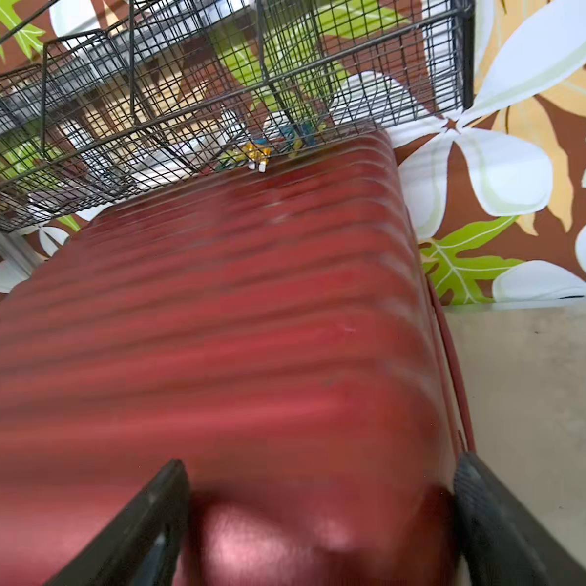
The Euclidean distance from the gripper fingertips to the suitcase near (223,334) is 0.075 meters.
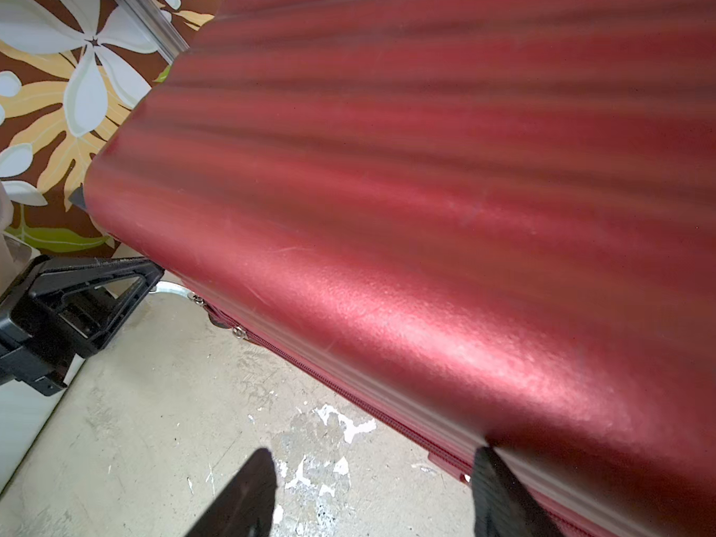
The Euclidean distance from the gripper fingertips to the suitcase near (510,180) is 0.080 meters.
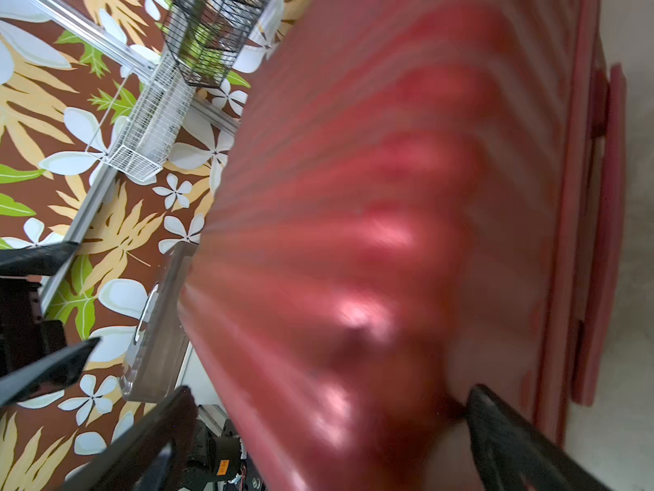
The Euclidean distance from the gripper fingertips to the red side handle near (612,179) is 0.216 meters.
